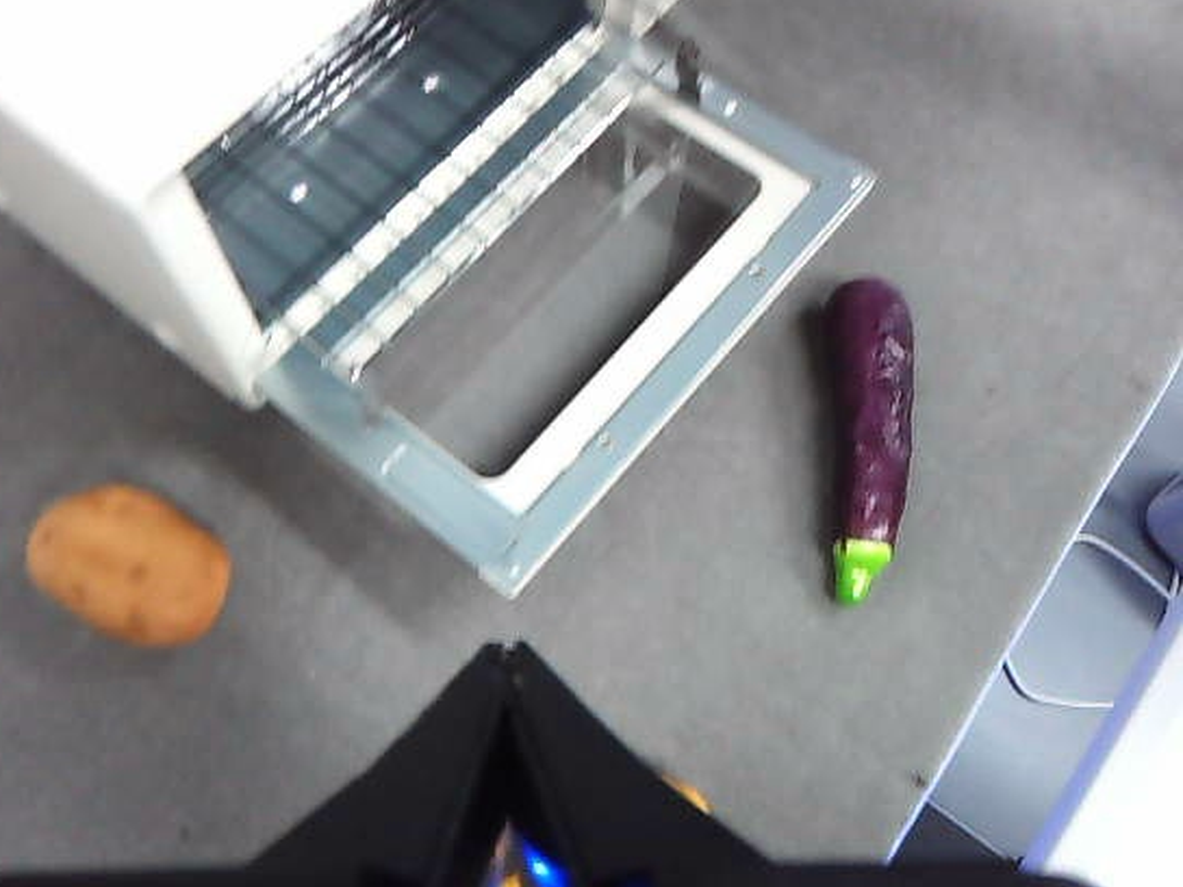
The vector from the oven at pixel (231,107) to the potato at pixel (131,569) has a length of 0.207 m.
Side to side, the width of the potato at pixel (131,569) is about 0.091 m.
